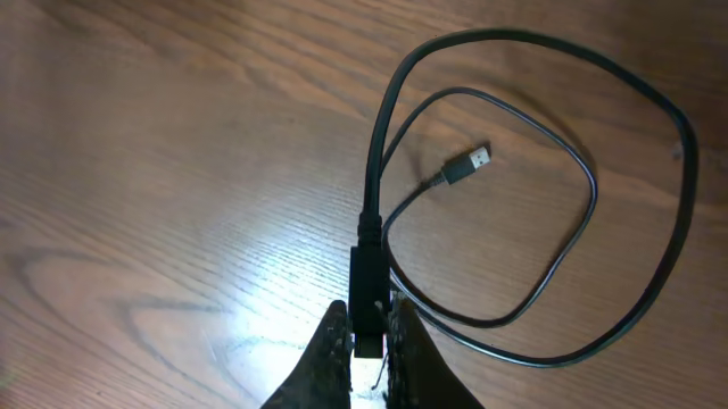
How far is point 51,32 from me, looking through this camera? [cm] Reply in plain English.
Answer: It's about 30.7 centimeters away.
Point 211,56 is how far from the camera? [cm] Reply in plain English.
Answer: Around 28.9 centimeters.
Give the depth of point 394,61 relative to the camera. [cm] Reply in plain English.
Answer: About 26.9 centimeters.
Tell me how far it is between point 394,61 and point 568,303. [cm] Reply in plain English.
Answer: Best guess: 21.6 centimeters.
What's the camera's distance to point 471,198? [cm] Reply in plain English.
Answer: Its depth is about 26.8 centimeters.
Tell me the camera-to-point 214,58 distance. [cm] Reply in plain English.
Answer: Point 214,58 sits about 28.9 centimeters away.
